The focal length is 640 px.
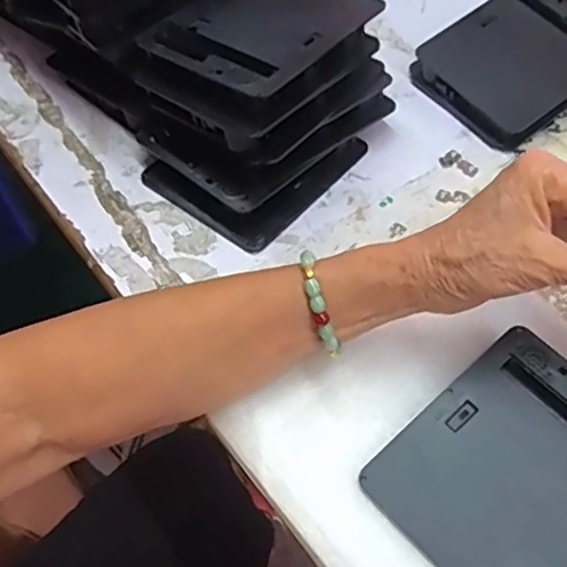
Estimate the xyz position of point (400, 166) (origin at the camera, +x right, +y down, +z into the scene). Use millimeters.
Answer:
(88, -86, 481)

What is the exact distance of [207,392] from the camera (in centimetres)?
34.5

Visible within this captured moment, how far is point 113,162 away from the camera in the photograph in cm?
49.5

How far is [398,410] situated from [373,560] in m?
0.08

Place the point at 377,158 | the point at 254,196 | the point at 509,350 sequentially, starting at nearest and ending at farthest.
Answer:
the point at 509,350 < the point at 254,196 < the point at 377,158

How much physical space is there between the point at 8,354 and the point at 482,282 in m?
0.23

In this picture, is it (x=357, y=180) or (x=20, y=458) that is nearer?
(x=20, y=458)

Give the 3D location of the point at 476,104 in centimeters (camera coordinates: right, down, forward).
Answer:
(15.0, -13.8, 50.2)

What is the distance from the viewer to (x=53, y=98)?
21.13 inches

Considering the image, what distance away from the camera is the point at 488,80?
0.51 metres

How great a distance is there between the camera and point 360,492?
1.077 feet

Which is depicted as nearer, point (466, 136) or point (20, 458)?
point (20, 458)

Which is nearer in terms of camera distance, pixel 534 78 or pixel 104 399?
pixel 104 399

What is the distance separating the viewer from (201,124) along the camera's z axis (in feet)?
1.42

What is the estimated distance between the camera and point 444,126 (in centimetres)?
50.7

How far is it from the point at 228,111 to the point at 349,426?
0.21 meters

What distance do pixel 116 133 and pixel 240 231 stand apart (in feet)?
0.45

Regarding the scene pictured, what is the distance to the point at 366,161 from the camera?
0.49 m

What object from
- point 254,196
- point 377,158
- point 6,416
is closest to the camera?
point 6,416

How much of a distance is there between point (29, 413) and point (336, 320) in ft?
0.52

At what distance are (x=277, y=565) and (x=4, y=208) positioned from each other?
0.65 meters

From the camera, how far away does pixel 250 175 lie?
44.1 cm

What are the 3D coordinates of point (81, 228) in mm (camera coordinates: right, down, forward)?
(-136, -36, 459)
